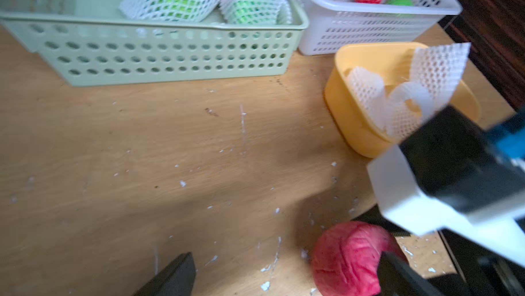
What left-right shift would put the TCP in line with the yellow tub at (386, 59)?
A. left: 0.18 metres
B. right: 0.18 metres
B.
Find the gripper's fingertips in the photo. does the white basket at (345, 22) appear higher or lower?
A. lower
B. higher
B.
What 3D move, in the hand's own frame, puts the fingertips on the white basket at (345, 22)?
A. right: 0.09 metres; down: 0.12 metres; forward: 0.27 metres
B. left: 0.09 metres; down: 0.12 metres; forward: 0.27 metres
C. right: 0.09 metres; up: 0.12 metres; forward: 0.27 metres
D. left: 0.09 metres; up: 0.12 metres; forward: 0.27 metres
C.
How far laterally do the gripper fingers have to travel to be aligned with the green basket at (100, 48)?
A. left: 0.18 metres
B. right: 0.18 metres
A.
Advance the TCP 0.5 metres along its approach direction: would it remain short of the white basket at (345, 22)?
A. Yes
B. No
B.
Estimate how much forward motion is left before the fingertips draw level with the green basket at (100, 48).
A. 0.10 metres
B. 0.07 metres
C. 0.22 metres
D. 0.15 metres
D.
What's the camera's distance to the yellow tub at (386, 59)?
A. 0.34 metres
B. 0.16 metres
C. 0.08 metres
A.
